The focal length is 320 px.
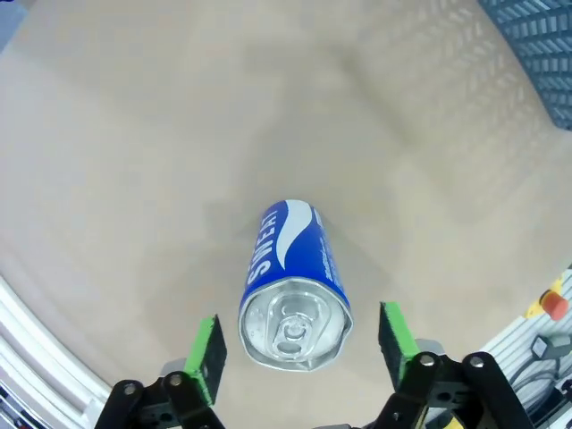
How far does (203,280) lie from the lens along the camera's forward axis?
274 millimetres

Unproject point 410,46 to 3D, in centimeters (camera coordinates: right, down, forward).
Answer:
(9.2, -14.3, 21.1)

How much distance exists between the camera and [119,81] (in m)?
0.21

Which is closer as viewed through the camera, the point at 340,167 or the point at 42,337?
the point at 340,167

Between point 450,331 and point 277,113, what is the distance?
0.27 m

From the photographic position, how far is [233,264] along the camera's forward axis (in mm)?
270

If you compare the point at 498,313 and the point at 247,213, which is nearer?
the point at 247,213

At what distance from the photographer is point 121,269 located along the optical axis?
27.0cm

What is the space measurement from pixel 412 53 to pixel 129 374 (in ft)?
1.40

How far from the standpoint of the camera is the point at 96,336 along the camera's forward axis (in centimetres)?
29.7

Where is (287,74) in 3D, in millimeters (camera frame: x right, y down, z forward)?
(-4, -115, 219)

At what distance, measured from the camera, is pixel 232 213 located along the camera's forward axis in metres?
0.25

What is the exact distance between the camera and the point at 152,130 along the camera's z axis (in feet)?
0.75

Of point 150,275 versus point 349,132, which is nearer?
point 349,132

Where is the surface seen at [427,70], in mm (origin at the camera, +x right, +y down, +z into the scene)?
(106, -126, 217)

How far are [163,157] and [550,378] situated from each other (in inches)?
35.03

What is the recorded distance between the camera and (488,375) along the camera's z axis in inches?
3.35

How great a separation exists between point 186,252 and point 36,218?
0.17m

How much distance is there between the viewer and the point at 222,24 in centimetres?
20.3

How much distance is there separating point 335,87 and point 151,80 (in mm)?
142

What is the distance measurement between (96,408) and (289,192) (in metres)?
0.38
